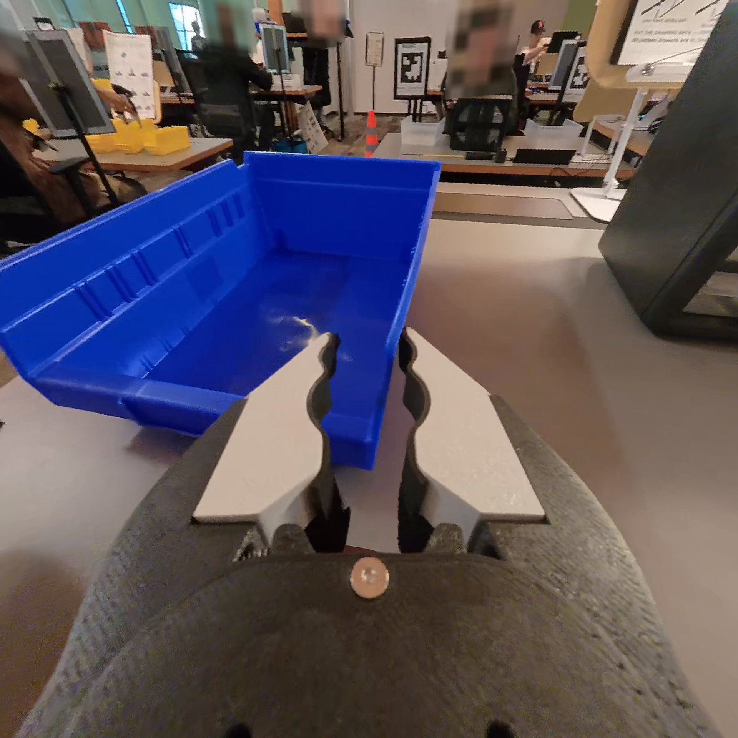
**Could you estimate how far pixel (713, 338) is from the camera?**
26.6 cm.

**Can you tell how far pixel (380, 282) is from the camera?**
The camera is 33.8 cm from pixel (380, 282).

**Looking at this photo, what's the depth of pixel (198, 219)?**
I'd say 27.7 cm.

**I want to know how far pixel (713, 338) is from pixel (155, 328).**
46.7 cm

